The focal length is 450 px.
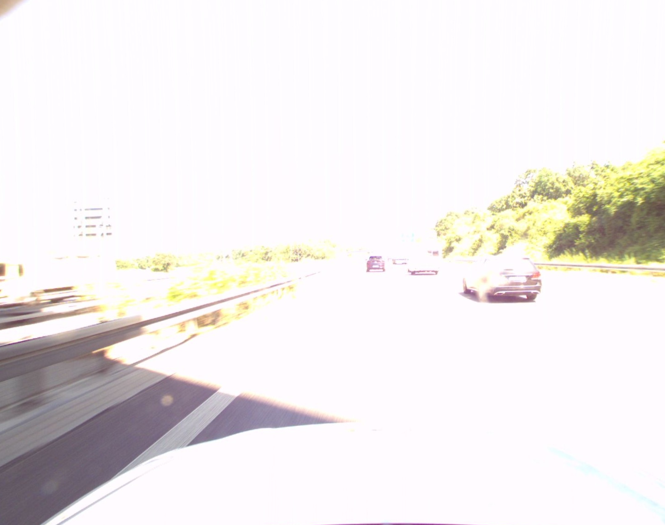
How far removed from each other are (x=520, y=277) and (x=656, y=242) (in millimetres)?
20995

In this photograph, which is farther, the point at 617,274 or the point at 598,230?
the point at 598,230

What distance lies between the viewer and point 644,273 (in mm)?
23515

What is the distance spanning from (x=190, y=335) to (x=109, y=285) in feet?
7.86

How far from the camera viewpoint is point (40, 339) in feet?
16.6

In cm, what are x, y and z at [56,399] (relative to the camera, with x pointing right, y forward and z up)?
(-297, 522, -147)

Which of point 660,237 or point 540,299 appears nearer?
point 540,299

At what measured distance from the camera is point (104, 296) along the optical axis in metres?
9.31

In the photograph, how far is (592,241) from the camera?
34.4 meters

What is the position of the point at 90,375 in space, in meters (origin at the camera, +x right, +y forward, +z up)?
(-3.17, 6.31, -1.47)

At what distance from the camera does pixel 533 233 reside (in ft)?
170

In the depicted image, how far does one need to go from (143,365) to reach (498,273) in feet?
32.0

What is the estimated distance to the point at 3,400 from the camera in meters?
5.26

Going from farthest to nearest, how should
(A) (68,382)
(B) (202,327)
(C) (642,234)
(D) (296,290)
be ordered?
(C) (642,234), (D) (296,290), (B) (202,327), (A) (68,382)

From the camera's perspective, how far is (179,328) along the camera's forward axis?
9.39 m

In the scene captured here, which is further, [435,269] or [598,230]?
[598,230]

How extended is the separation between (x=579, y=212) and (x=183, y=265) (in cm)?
3960

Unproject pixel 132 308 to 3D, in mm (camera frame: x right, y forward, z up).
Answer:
(-4025, 9570, -915)

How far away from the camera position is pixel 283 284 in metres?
16.5

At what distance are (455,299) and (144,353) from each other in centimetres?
1034

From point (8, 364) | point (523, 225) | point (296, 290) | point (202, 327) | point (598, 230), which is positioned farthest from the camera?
point (523, 225)

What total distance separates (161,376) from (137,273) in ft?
18.2

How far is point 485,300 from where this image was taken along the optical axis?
14036 millimetres
